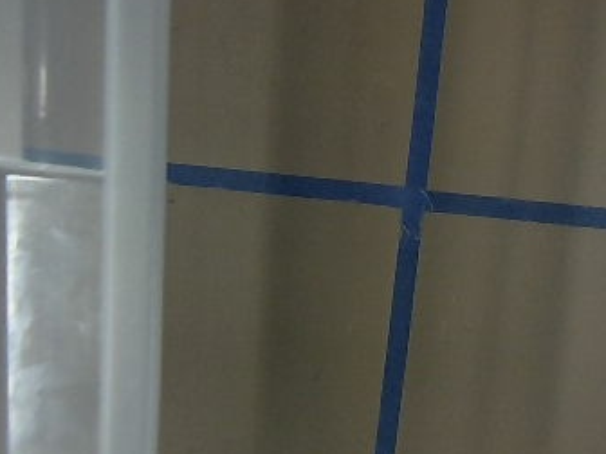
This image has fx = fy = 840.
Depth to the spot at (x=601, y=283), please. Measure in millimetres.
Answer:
381 mm.
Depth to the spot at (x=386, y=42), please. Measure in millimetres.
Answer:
367 mm.
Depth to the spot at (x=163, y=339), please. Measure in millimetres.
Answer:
411 mm.
